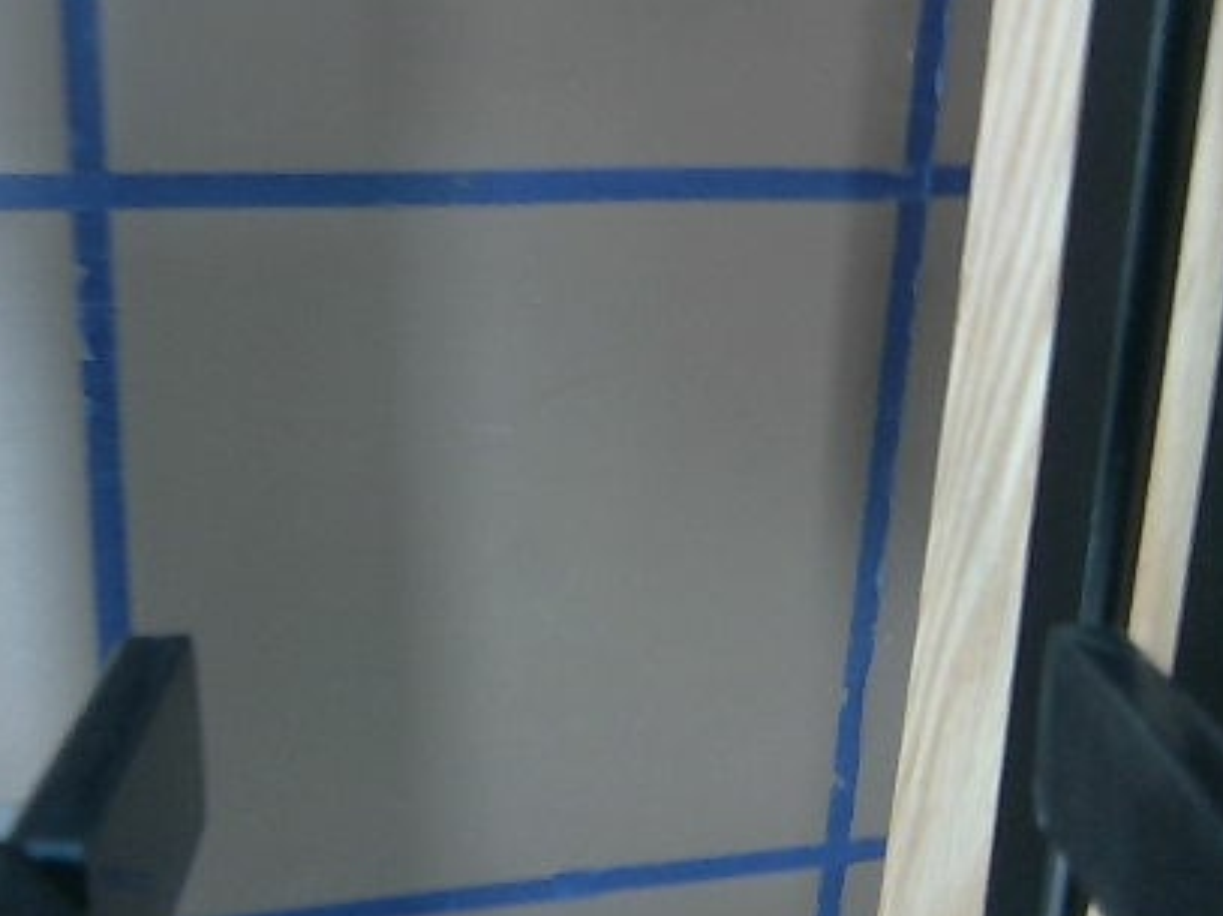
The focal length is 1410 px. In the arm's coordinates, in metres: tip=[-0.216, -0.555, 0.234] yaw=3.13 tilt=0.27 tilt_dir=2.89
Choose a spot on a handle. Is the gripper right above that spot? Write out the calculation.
Handle: pixel (1116, 298)
Going straight down, the gripper lands at: (350, 237)
Offset right in the image ≈ 0.059 m
Offset up in the image ≈ 0.040 m (as if seen from straight overhead; perspective puts the point's pixel below the landing spot)
Image right, in the arm's axes = (cos(yaw), sin(yaw)) = (cos(3.13), sin(3.13)) = (-1.000, 0.012)
Image up, in the arm's axes = (-sin(yaw), cos(yaw)) = (-0.012, -1.000)
Move = offset right * image right + offset up * image up = 0.059 * (-1.000, 0.012) + 0.040 * (-0.012, -1.000) = (-0.059, -0.039) m
Goal = tip + move = (-0.216, -0.555) + (-0.059, -0.039) = (-0.275, -0.594) m
Distance to move = sqrt((-0.059)^2 + (-0.039)^2) = 0.071 m
Lined up (within 0.02 m)? 0.071 >= 0.02, so no
